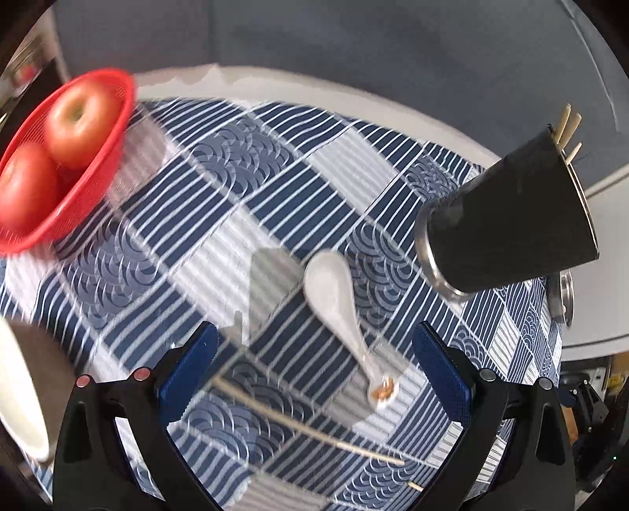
How far away does the surface at x=471, y=140 sit from the point where this was shot?
Answer: approx. 11.6 inches
Guess how far the black cup located at x=506, y=228 is from the lens.
Answer: approx. 5.0 inches
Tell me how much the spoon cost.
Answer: Can't tell from the photo.
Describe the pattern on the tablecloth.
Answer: Blue and white patchwork of stripes and wave-like arcs.
how far the chopstick located at x=307, y=428 from the black cup located at x=506, y=228
Answer: approx. 8.1 inches
Compare the depth of the surface at x=371, y=225 and the white spoon located at x=337, y=307; which is closer to the camera?
Answer: the white spoon located at x=337, y=307
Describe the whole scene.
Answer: A round table with a patterned cloth is seen from above, with two dark gripper fingers with blue pads reaching in from the bottom. On the table are a white spoon, a thin wooden stick, a dark cylindrical holder with sticks in it, and a red basket of red fruit. Part of a pale-rimmed container shows at the left edge.
